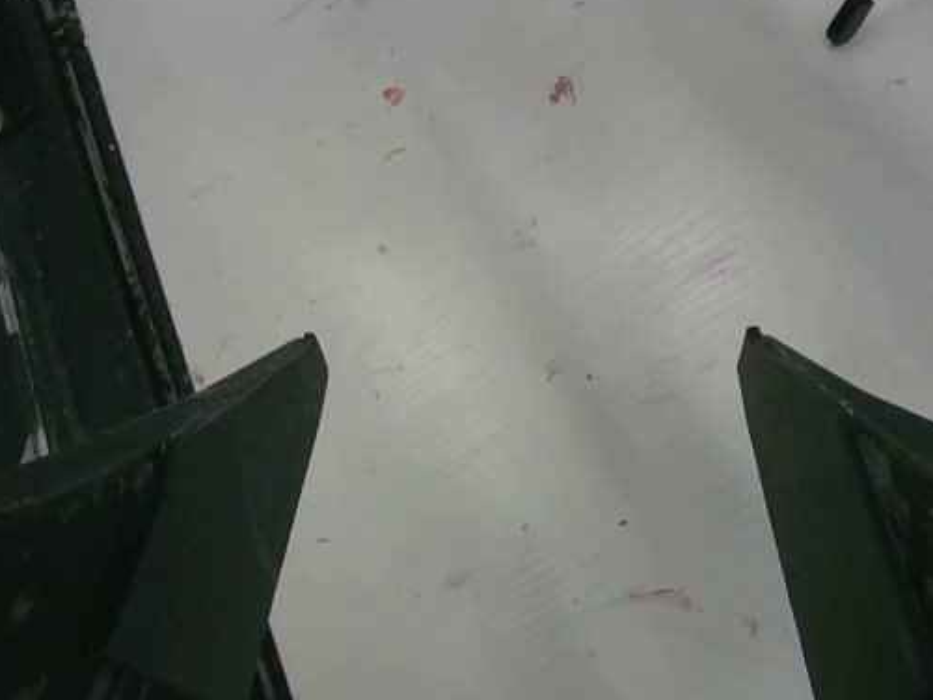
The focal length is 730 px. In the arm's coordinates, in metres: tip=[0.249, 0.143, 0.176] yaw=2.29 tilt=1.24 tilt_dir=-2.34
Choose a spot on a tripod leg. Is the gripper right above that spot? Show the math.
Tripod leg: pixel (855, 8)
Going straight down, the gripper lands at: (640, 443)
Error right in the image ≈ 0.106 m
Error up in the image ≈ 0.177 m
Image right, in the arm's axes = (cos(yaw), sin(yaw)) = (cos(2.29), sin(2.29)) = (-0.659, 0.752)
Image up, in the arm's axes = (-sin(yaw), cos(yaw)) = (-0.752, -0.659)
Move = error right · image right + error up · image up = 0.106 · (-0.659, 0.752) + 0.177 · (-0.752, -0.659) = (-0.203, -0.037) m
Target = tip + move = (0.249, 0.143) + (-0.203, -0.037) = (0.046, 0.106) m
Length of the move = √((-0.203)² + (-0.037)²) = 0.206 m
Lined up (within 0.02 m)? 0.206 ≥ 0.02, so no
